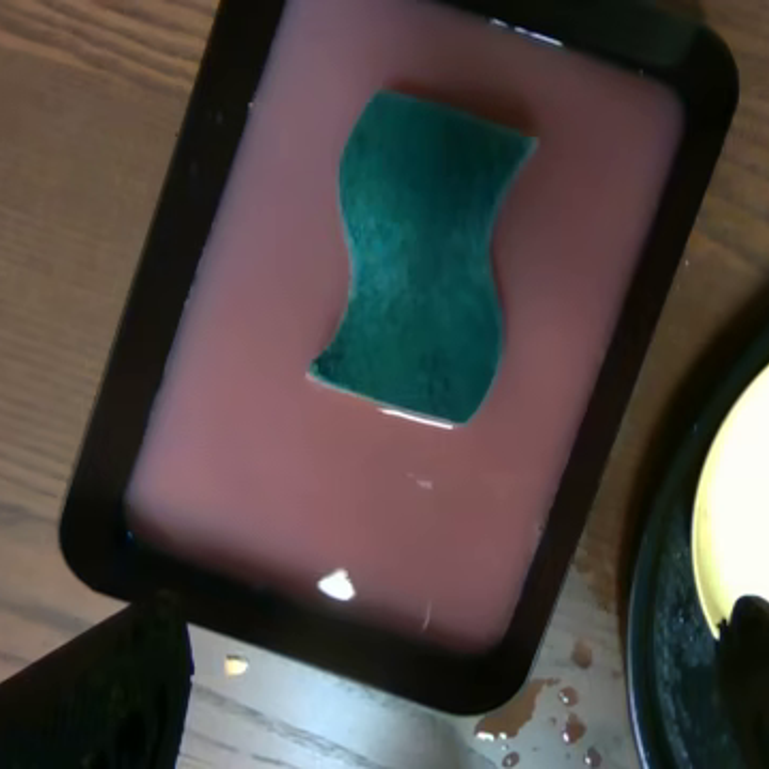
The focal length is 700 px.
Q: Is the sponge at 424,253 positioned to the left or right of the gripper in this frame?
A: left
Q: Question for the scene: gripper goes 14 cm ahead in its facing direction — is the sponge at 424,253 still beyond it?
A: Yes.
